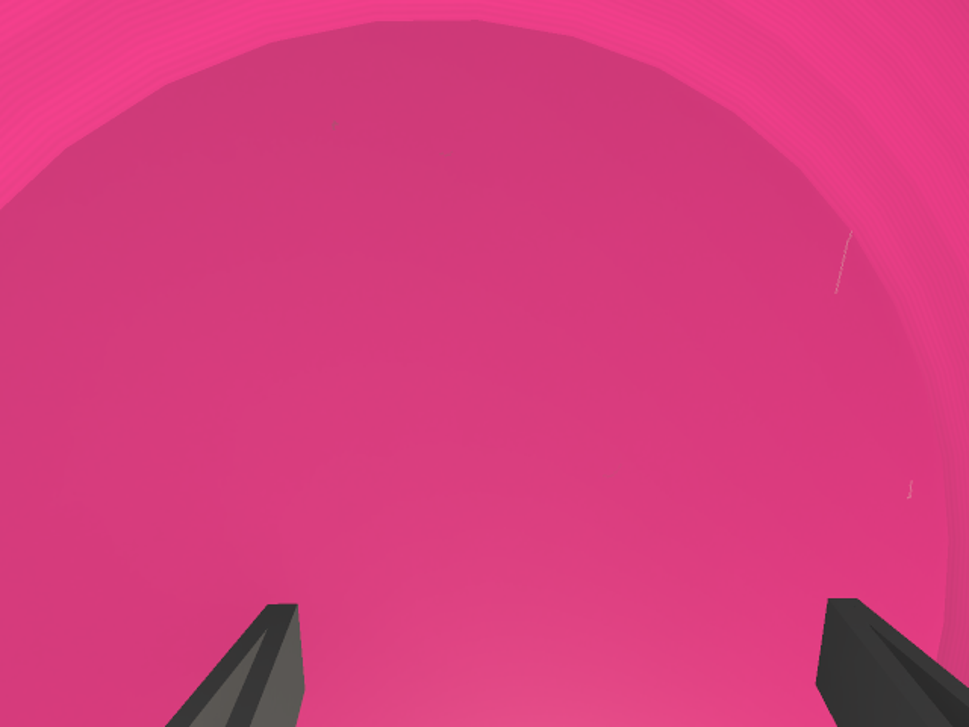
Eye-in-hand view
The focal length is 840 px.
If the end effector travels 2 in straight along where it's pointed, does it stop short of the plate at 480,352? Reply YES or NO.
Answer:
NO
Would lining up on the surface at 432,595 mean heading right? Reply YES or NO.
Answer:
NO
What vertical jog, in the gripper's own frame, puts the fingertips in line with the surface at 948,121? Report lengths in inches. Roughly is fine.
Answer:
up 2
